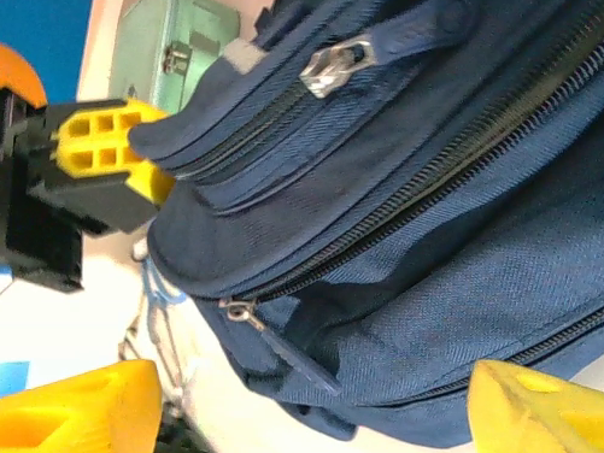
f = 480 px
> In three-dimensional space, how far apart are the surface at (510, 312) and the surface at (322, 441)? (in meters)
0.260 m or so.
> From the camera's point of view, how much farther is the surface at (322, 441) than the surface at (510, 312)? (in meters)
by 0.218 m
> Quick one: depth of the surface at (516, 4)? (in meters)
I'd estimate 0.121 m.
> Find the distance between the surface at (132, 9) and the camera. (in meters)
The surface at (132, 9) sits about 0.608 m away.
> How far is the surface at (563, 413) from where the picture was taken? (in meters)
Its depth is about 0.070 m.
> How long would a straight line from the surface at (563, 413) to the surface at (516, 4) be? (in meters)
Roughly 0.102 m in a straight line.
